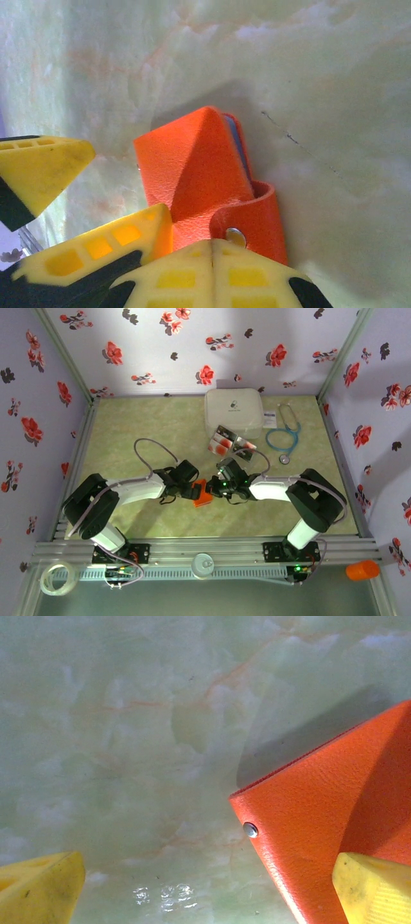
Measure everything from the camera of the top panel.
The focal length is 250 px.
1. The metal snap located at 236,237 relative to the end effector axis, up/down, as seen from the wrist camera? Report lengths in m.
up by 0.005
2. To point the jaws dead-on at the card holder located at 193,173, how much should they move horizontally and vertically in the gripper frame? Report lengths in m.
left by 0.008, up by 0.018
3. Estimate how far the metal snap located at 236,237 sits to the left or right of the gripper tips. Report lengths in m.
right by 0.009
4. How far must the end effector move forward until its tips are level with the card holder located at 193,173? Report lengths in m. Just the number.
0.027
